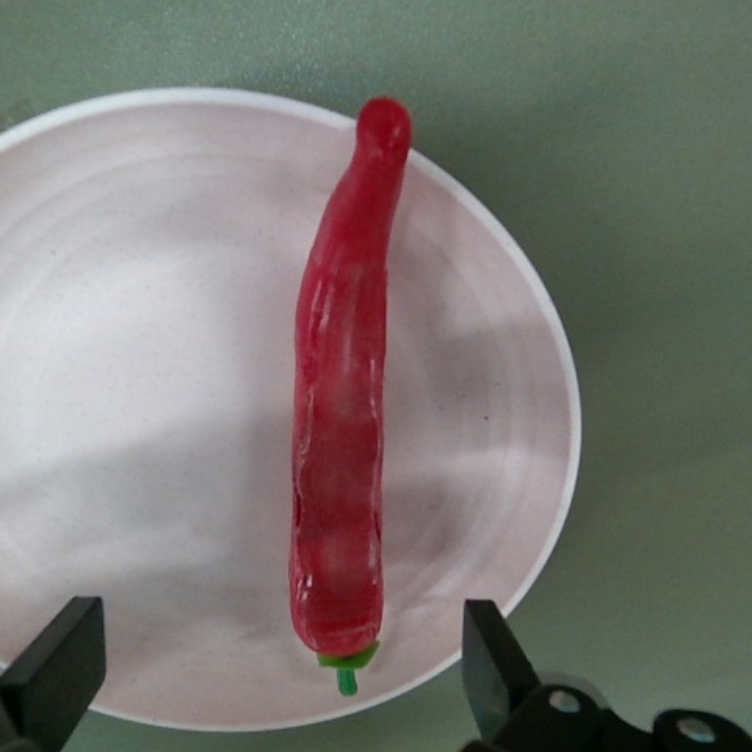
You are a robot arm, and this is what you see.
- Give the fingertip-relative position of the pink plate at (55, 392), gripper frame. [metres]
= 0.069 left, 0.058 up, 0.020 forward
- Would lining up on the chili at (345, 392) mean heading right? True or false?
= true
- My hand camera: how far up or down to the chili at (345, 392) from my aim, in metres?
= 0.061 up
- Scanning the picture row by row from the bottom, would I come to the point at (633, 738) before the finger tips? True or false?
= true
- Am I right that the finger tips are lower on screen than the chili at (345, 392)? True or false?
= true
